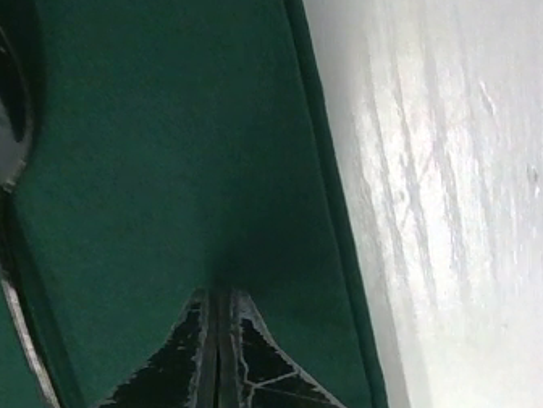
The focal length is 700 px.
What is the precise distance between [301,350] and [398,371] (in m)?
0.027

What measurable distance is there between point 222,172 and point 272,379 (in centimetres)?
6.2

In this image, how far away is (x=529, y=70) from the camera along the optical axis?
146mm

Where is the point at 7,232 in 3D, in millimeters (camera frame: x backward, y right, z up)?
(-150, -58, -6)

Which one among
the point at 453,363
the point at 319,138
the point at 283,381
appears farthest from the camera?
the point at 453,363

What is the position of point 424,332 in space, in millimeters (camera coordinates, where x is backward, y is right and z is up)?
(-166, 36, -30)

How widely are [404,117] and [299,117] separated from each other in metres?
0.023

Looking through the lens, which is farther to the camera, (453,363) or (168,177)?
(453,363)

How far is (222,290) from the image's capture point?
6.07 inches

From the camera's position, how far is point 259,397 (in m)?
0.085

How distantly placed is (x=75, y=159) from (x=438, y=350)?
0.095m

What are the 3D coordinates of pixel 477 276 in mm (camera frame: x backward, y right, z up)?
(-161, 46, -16)

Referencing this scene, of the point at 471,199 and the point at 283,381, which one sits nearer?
the point at 283,381

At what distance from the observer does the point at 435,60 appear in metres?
0.146

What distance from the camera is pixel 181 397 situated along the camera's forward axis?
85mm

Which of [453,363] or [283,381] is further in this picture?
[453,363]

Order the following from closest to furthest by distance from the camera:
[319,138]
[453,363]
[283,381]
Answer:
[283,381], [319,138], [453,363]

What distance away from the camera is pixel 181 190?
0.147 meters

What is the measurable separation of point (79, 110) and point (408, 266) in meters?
0.080

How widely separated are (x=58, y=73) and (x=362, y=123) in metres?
0.064

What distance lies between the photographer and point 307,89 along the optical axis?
0.142 metres

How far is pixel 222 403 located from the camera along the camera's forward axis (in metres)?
0.087

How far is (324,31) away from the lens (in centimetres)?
14.3
